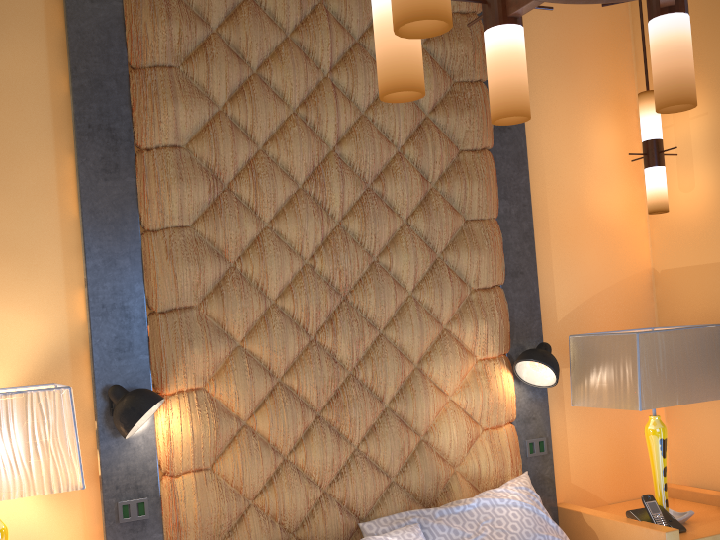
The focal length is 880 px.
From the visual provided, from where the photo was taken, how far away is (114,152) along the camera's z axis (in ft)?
10.3

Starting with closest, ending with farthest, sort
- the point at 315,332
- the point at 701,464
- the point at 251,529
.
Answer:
the point at 251,529, the point at 315,332, the point at 701,464

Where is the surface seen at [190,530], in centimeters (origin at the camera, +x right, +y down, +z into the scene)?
(-60, 92, 306)

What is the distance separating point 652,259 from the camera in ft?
13.7

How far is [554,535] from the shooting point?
3351mm

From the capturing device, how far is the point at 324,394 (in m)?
3.33

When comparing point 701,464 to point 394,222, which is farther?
point 701,464

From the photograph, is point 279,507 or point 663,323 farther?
point 663,323

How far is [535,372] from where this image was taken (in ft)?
12.2

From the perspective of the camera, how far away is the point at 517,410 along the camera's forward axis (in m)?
3.73

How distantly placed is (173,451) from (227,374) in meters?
0.33

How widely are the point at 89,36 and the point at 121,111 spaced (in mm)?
279

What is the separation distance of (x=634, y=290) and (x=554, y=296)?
1.52ft

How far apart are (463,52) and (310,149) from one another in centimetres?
83

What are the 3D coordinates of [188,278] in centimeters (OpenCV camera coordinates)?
(-61, 3, 315)

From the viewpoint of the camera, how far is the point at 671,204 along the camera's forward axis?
4.06 metres

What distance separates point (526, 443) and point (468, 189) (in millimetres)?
1110

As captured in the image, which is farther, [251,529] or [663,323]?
[663,323]

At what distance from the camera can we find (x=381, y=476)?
340 cm

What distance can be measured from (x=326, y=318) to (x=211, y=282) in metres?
0.48

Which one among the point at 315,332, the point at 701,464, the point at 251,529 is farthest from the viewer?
the point at 701,464

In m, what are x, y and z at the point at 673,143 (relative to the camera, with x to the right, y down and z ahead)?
(1.43, -0.57, 4.04)

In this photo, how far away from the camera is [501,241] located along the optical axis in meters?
3.75
